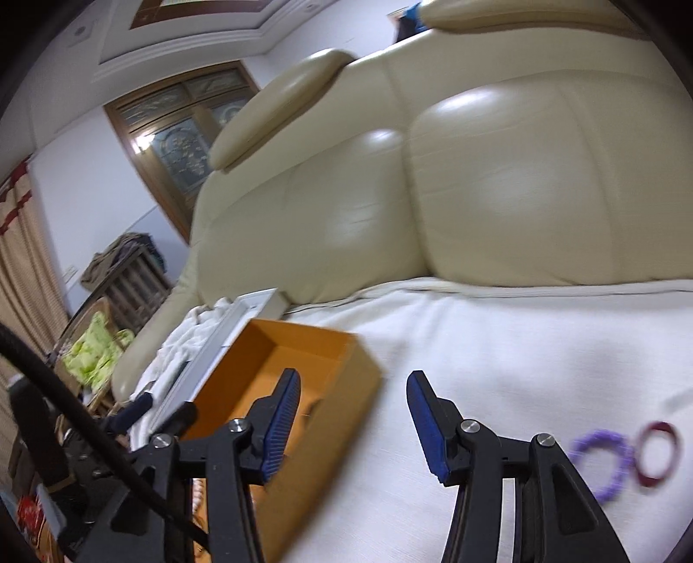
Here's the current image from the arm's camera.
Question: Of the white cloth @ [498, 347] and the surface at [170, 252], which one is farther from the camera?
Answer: the surface at [170, 252]

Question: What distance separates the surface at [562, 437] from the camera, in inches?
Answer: ~4.9 in

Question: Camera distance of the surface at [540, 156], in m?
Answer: ~0.191 m

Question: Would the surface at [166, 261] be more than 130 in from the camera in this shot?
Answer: no

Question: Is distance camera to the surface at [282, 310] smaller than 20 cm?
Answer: no

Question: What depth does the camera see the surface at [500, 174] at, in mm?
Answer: ~232 mm

